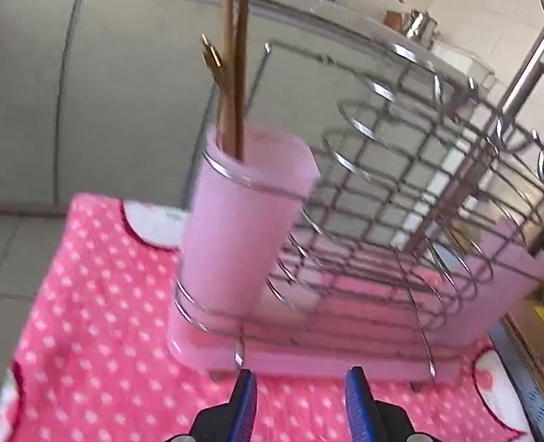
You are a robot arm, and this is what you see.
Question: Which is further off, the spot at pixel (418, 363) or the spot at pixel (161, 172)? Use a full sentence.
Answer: Between the spot at pixel (418, 363) and the spot at pixel (161, 172), the more distant from the lens is the spot at pixel (161, 172).

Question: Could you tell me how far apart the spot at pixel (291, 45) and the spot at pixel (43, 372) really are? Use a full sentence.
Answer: The Euclidean distance from the spot at pixel (291, 45) to the spot at pixel (43, 372) measures 835 mm.

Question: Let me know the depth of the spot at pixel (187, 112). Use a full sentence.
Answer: From where the picture was taken, the spot at pixel (187, 112) is about 860 mm away.

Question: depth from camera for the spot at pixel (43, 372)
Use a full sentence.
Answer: From the lens, the spot at pixel (43, 372) is about 190 mm away.

